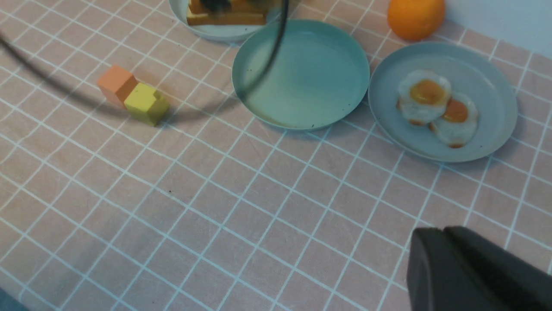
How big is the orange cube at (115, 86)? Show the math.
True size ≈ 4.8 cm
Edge pixels: (108, 100), (124, 69)
Size in pixels = √((124 - 108)² + (100 - 69)²) = 35 px
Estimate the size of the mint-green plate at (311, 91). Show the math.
True size ≈ 18.6 cm
Edge pixels: (232, 74), (369, 74)
Size in pixels = 369 - 232 = 137 px
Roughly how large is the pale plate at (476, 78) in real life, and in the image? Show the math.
True size ≈ 18.5 cm
Edge pixels: (372, 78), (514, 126)
Size in pixels = √((514 - 372)² + (126 - 78)²) = 150 px
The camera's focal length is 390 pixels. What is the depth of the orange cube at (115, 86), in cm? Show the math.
Distance = focal length × true size / size in pixels = 390 × 4.8 / 35 = 53.5 cm
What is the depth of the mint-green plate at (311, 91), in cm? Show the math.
Distance = focal length × true size / size in pixels = 390 × 18.6 / 137 = 52.9 cm
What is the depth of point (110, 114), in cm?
52.6
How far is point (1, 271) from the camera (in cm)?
43.2
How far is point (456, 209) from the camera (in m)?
0.454
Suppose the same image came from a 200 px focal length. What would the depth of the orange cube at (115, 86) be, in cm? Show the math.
Distance = focal length × true size / size in pixels = 200 × 4.8 / 35 = 27.4 cm
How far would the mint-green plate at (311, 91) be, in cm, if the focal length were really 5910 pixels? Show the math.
Distance = focal length × true size / size in pixels = 5910 × 18.6 / 137 = 802.4 cm
